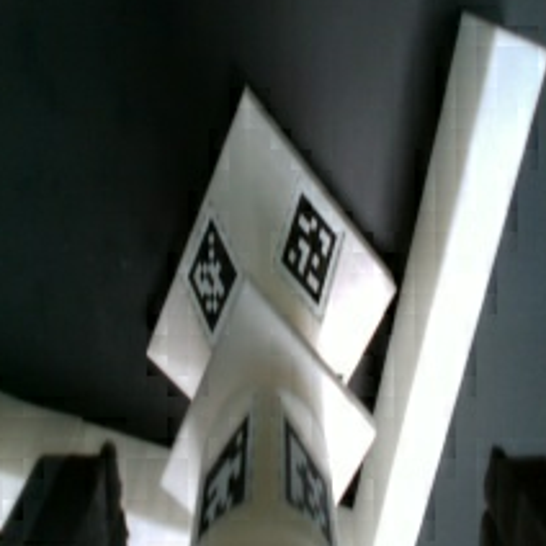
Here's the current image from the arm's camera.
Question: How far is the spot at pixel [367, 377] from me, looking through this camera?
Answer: 21.2 cm

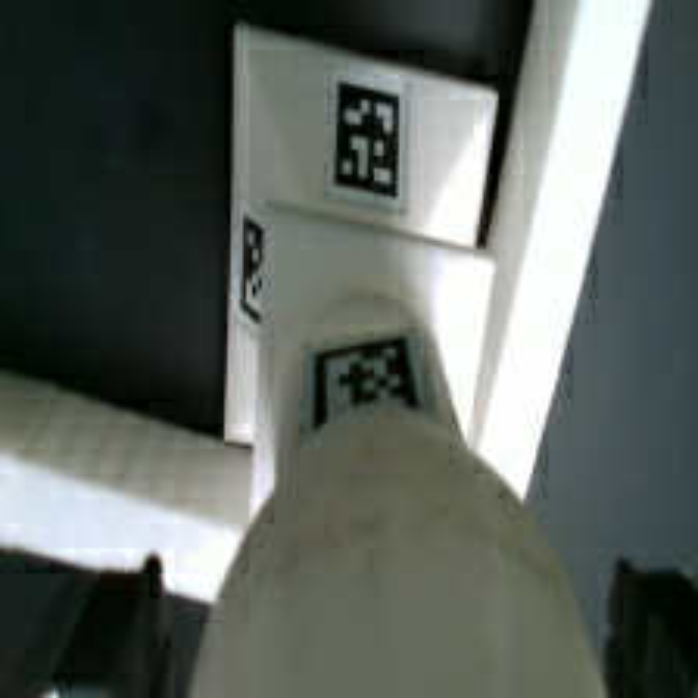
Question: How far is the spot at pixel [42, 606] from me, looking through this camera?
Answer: 21.5 cm

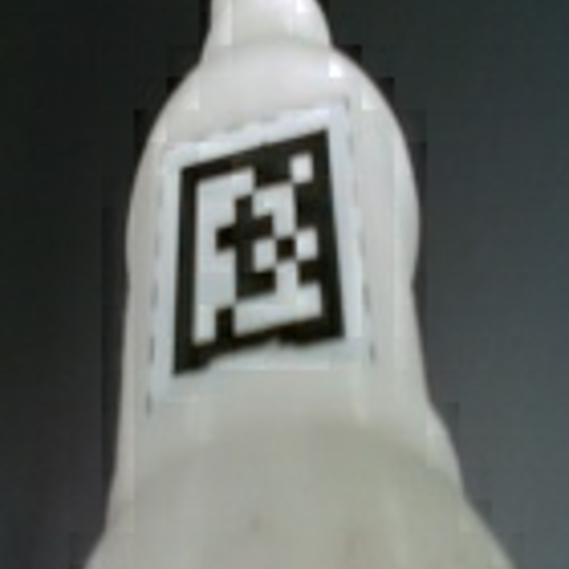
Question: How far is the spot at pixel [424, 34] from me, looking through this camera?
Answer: 22.9 cm

